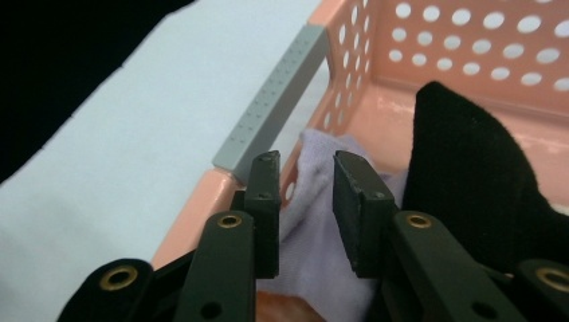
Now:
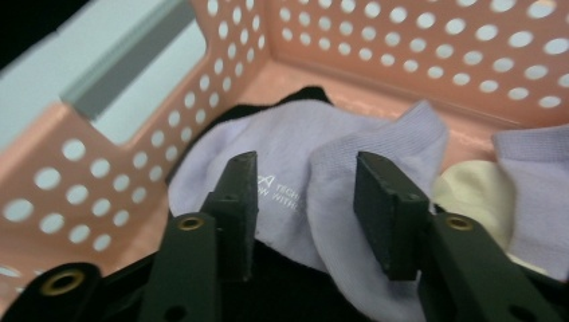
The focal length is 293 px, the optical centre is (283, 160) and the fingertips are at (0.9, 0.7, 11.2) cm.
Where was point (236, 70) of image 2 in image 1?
[348, 101]
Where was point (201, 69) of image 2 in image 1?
[327, 106]
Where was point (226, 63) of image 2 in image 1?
[342, 96]
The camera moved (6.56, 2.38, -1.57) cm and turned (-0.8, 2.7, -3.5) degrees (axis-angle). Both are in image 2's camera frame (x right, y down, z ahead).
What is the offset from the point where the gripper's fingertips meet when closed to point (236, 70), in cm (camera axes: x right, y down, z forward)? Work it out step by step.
Match in image 1: (348, 101)
Lens distortion: small
Without the rotation = (348, 101) rotated by (0.8, -2.7, 3.5) degrees = (337, 101)
Shift in x = 337 - 236 = 101 px
Pixels from centre = 337 - 283 = 54 px
Depth = (focal length · move right - pixels from centre · move ahead) / shift = (293 · 6.56 - 54 · (-1.57)) / 101 = (1922.08 - (-84.78)) / 101 = 2006.86 / 101 = 19.9 cm
Right of the camera = (x - centre x) · depth / focal length = (236 - 283) · 19.9 / 293 = -3.2 cm
Down from the camera = (y - centre y) · depth / focal length = (70 - 160) · 19.9 / 293 = -6.1 cm
Offset = (right, down, depth) - fingertips = (-3.2, -6.1, 19.9) - (0.9, 0.7, 11.2) = (-4.1, -6.8, 8.7) cm
Between the fingers? no
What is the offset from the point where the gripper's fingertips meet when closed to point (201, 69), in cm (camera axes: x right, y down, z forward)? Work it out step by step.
Match in image 1: (327, 106)
Lens distortion: small
Without the rotation = (327, 106) rotated by (0.8, -2.7, 3.5) degrees = (316, 104)
Shift in x = 316 - 201 = 115 px
Pixels from centre = 316 - 283 = 33 px
Depth = (focal length · move right - pixels from centre · move ahead) / shift = (293 · 6.56 - 33 · (-1.57)) / 115 = (1922.08 - (-51.81)) / 115 = 1973.89 / 115 = 17.2 cm
Right of the camera = (x - centre x) · depth / focal length = (201 - 283) · 17.2 / 293 = -4.8 cm
Down from the camera = (y - centre y) · depth / focal length = (69 - 160) · 17.2 / 293 = -5.3 cm
Offset = (right, down, depth) - fingertips = (-4.8, -5.3, 17.2) - (0.9, 0.7, 11.2) = (-5.7, -6.0, 6.0) cm
Between the fingers? no
